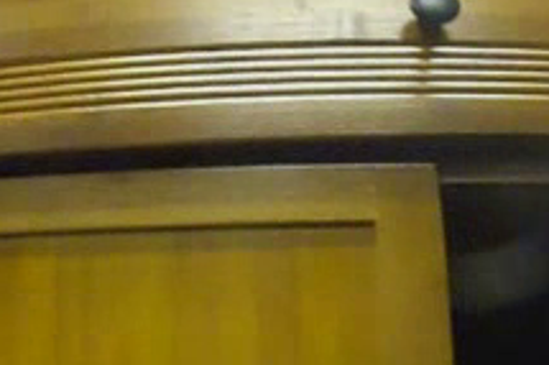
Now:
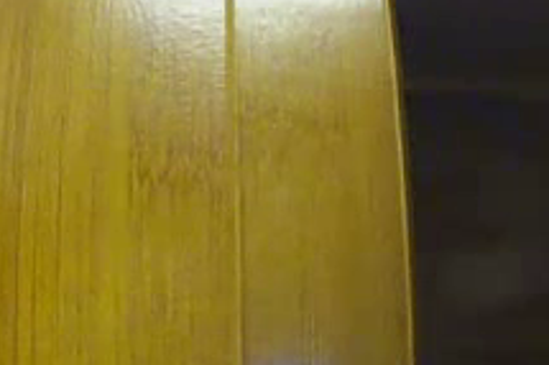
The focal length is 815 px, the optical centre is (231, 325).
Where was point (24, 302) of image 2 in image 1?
out of view
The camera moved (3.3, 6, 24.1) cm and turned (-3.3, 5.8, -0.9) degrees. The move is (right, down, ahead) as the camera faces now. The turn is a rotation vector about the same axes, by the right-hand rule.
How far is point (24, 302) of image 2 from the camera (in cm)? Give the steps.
Match in image 1: out of view, so can't triangulate
Depth ≈ 15.4 cm
